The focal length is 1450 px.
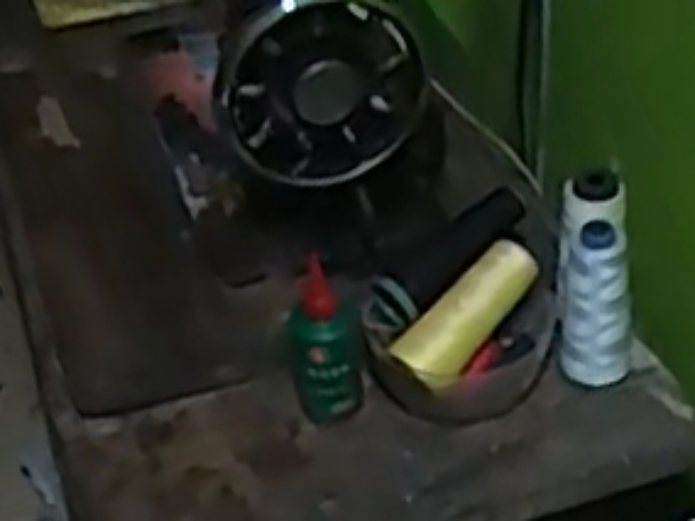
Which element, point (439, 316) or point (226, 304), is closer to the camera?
point (439, 316)

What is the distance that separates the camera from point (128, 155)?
1294 millimetres

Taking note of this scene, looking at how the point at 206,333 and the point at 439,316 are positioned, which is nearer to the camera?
the point at 439,316

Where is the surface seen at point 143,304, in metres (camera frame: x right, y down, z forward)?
(-0.155, 0.034, 1.122)

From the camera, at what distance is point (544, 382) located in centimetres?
95.0

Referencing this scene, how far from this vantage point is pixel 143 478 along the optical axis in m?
0.930

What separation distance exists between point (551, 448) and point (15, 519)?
50.13 inches

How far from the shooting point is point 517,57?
1.169 m

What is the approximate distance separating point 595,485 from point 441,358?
12.7 centimetres

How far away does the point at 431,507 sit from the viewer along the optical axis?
0.887 m

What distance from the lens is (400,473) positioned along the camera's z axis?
913 mm

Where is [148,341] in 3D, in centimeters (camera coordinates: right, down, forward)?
(-14.9, 6.1, 110.1)

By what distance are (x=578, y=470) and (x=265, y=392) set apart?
0.692ft

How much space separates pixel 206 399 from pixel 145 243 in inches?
7.85

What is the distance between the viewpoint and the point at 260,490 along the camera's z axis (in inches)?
36.43

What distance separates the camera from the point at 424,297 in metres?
0.956

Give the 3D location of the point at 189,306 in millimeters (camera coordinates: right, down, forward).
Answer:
(-117, 35, 1094)

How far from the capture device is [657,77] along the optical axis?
44.27 inches

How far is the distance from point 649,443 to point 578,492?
55mm

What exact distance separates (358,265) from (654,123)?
0.897ft
